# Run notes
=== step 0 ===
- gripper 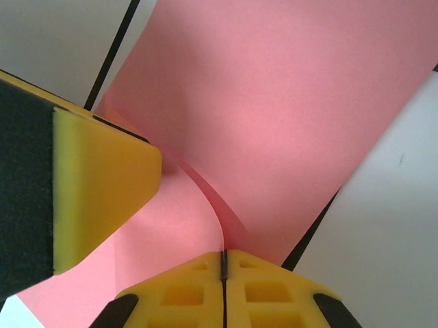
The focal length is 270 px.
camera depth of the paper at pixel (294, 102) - 9.1 cm
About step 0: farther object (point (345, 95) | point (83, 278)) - point (83, 278)
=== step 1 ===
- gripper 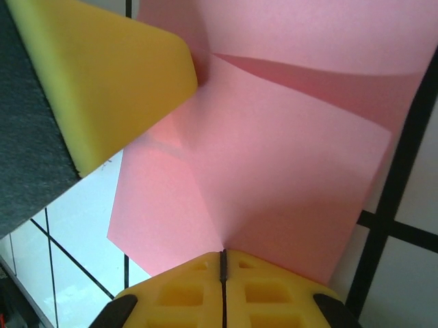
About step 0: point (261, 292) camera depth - 7.1 cm
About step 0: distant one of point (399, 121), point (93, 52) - point (93, 52)
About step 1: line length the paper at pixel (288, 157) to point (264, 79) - 2.3 cm
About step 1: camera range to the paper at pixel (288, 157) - 7.5 cm
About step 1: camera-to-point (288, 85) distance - 7.1 cm
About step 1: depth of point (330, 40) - 6.3 cm
